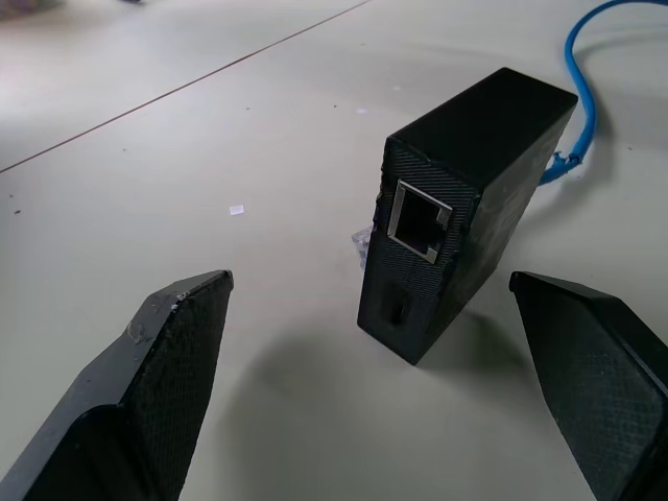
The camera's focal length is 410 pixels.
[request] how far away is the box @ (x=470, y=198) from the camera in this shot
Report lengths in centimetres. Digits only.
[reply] 7
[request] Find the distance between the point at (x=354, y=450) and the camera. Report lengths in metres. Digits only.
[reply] 0.09
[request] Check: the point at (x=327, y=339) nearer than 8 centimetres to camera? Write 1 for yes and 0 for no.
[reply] 0
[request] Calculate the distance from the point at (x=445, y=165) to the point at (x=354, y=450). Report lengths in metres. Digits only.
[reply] 0.06
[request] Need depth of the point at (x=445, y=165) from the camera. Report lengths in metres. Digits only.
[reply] 0.07
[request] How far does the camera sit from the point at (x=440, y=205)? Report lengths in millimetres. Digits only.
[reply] 75
